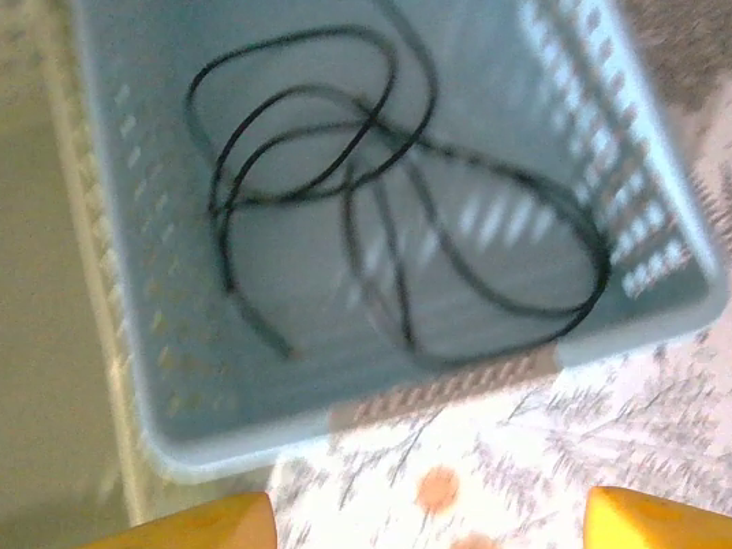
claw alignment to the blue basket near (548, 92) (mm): right 67, up 59
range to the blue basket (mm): 280
